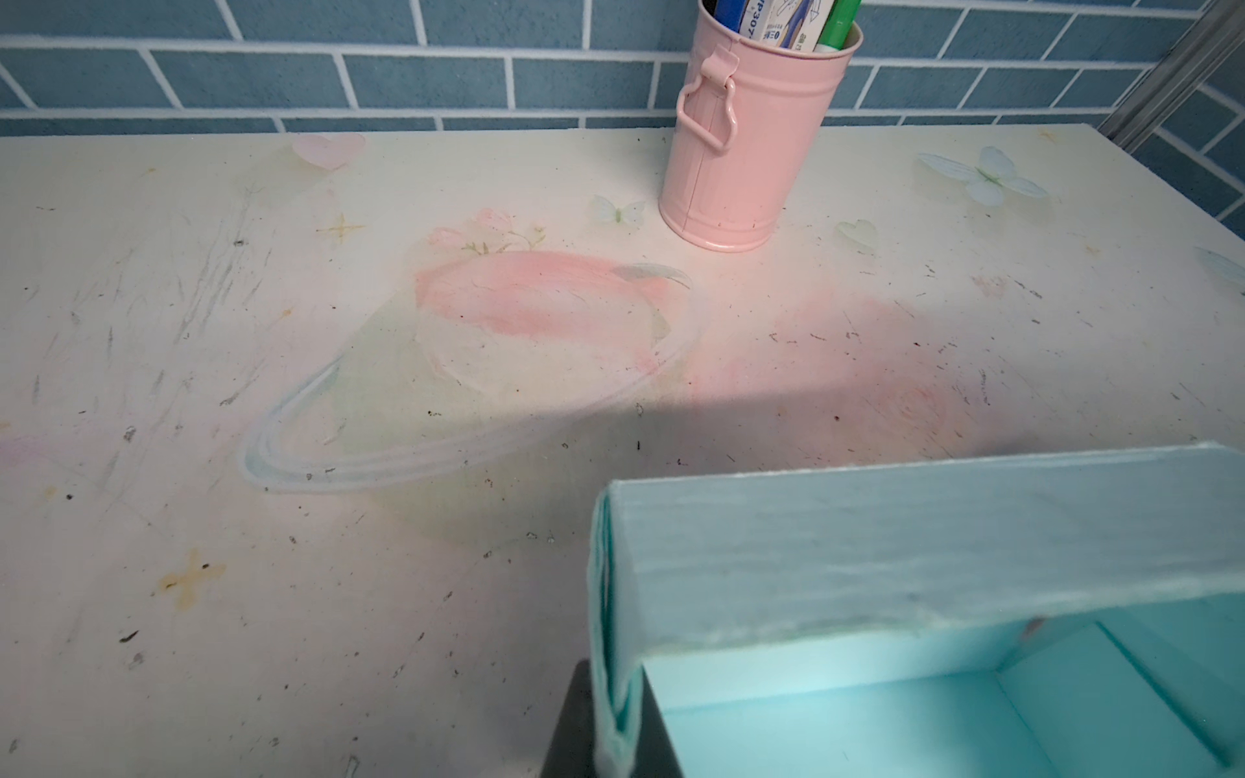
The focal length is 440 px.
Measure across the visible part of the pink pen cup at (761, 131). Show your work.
Physical span: about 8.8 cm
Opposite edges: (676, 111), (810, 144)
Span in pixels = sqrt((810 - 676)^2 + (144 - 111)^2) = 138 px
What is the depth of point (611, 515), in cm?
8.4
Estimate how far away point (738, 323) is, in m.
0.295
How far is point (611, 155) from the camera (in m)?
0.381
